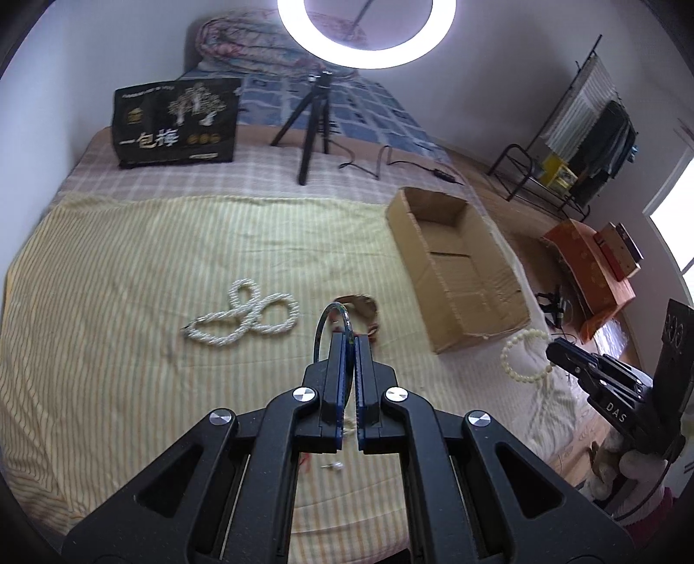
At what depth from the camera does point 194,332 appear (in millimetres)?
234

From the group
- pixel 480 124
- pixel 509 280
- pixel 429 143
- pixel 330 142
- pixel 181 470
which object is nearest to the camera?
pixel 181 470

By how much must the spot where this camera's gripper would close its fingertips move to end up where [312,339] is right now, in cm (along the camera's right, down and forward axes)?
(-3.9, 3.5, 15.0)

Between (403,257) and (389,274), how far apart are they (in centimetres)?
4.1

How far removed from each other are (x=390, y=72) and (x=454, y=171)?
1.14 metres

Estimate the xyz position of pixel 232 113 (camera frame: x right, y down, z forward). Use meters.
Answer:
(-0.190, -0.265, 0.353)

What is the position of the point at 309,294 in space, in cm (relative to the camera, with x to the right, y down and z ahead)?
(-4.5, 2.4, 31.1)

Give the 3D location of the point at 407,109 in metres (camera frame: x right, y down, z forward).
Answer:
(0.412, -1.143, 1.571)

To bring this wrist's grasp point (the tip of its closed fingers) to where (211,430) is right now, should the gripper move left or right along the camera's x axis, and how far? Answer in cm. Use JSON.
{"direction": "left", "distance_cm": 3.5}

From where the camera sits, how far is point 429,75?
4.440ft

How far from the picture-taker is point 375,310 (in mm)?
309

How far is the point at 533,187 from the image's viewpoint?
207.6cm

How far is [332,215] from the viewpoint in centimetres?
40.4

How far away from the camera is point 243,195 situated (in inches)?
14.64

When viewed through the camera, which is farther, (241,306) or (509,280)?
(509,280)

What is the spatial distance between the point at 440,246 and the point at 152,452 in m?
0.49

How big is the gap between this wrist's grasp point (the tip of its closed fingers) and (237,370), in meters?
0.16

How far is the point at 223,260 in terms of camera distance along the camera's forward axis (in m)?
0.30

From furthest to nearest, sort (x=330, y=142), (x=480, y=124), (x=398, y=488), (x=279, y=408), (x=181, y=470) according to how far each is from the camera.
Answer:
(x=480, y=124) > (x=330, y=142) > (x=398, y=488) > (x=279, y=408) > (x=181, y=470)

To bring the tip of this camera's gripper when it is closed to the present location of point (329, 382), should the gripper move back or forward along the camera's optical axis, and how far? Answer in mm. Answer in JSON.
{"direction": "back", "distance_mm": 50}

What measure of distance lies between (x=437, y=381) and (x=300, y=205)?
0.32m

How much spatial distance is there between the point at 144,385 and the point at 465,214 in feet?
1.82

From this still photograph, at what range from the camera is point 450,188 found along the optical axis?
0.62 metres

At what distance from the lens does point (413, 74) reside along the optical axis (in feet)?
4.42

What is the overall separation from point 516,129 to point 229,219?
94.94 inches

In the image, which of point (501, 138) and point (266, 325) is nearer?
point (266, 325)

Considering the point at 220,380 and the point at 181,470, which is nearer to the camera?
the point at 181,470
